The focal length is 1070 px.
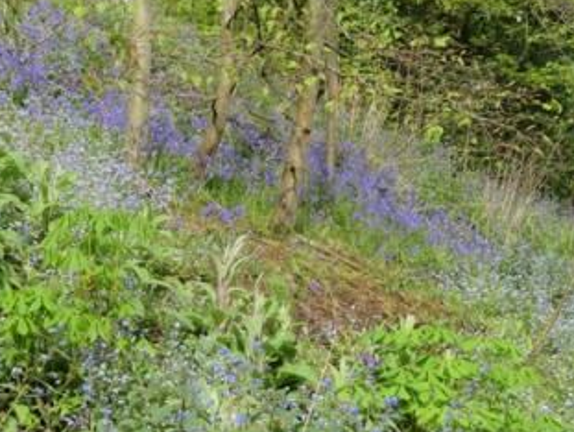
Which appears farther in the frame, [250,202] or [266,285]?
[250,202]

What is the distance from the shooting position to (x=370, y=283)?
23.6 feet

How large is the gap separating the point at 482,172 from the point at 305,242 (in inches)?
256

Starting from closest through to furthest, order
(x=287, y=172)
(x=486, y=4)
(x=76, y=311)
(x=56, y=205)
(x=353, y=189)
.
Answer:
(x=76, y=311) → (x=56, y=205) → (x=287, y=172) → (x=353, y=189) → (x=486, y=4)

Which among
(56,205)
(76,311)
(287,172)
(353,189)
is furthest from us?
(353,189)

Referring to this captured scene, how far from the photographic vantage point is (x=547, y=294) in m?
8.27

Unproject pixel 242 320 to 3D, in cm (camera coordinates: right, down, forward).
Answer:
(-21, 50, 506)

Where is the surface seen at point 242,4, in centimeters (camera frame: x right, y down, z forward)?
(-31, -150, 767)

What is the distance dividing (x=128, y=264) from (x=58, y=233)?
1.09 feet

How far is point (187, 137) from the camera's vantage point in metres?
8.59

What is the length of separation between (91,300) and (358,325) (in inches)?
85.2

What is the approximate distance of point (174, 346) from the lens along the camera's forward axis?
439 centimetres

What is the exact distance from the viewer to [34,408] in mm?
4189

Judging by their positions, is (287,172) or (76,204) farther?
(287,172)

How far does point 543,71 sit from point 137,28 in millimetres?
11566

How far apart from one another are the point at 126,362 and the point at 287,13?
347 cm

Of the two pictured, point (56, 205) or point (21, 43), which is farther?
point (21, 43)

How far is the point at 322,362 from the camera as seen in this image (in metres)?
5.12

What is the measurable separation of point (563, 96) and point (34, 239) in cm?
1390

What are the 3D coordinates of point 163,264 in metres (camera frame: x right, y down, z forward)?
(-0.63, 0.25, 5.47)

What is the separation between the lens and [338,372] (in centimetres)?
469

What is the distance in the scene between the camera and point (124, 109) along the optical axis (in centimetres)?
818

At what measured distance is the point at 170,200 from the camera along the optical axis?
22.0 feet
